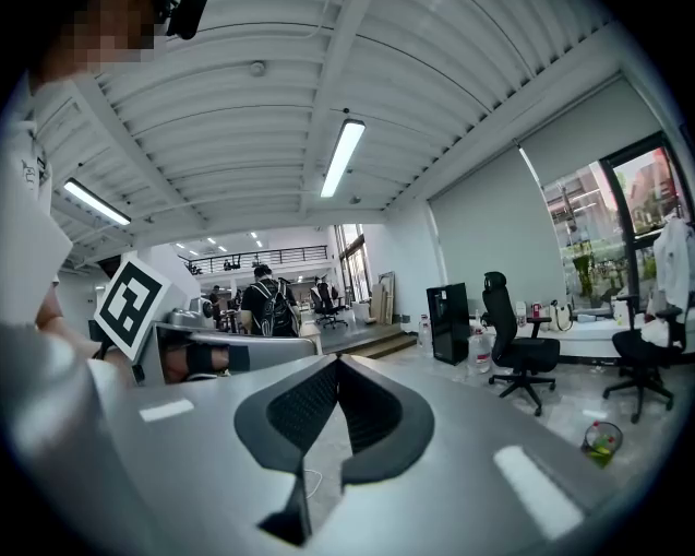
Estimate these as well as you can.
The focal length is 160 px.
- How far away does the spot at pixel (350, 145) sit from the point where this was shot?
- 132.8 cm
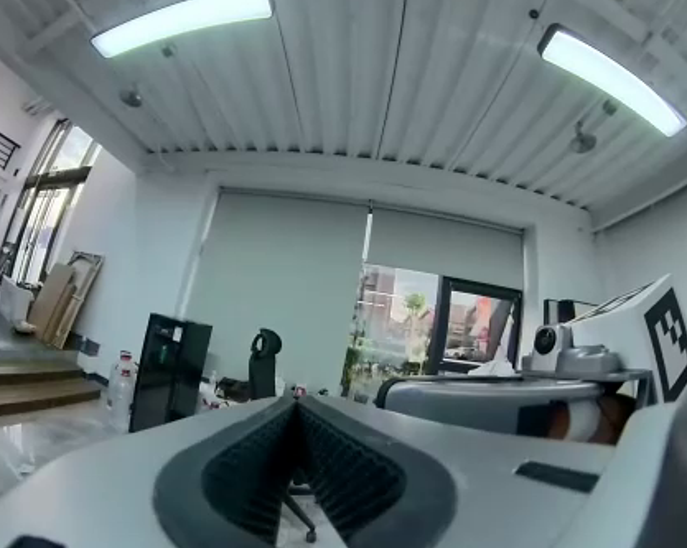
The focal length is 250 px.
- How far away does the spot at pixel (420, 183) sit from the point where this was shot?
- 243.1 cm
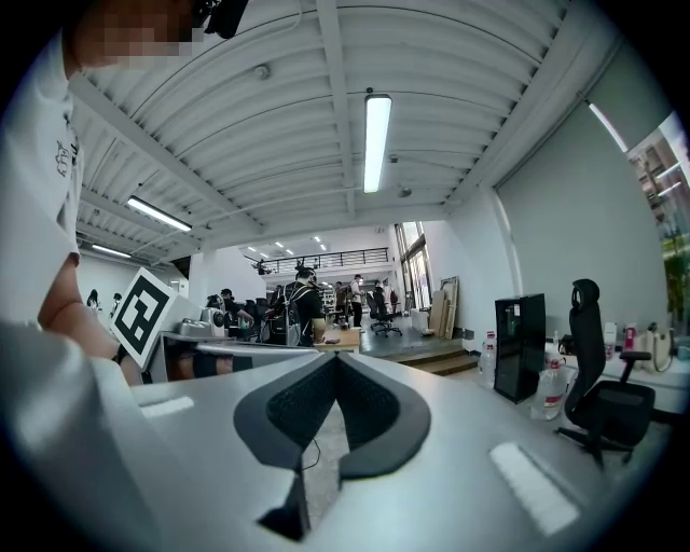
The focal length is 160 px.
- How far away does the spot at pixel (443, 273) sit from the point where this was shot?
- 341.5 cm
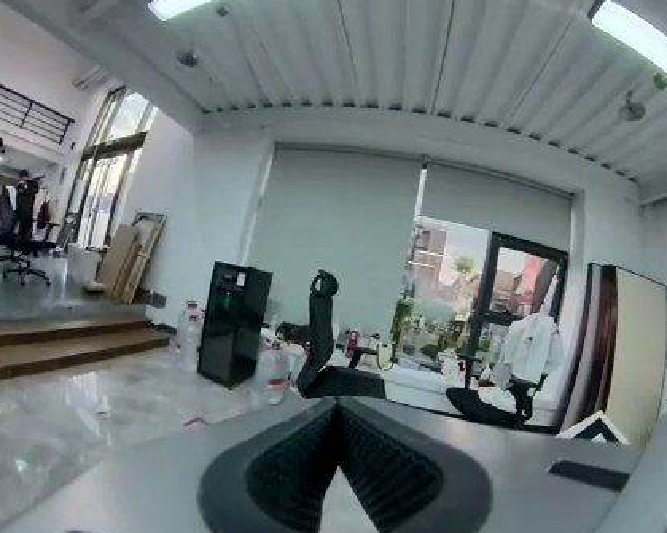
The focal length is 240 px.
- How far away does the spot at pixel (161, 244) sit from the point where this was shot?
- 283.6 cm
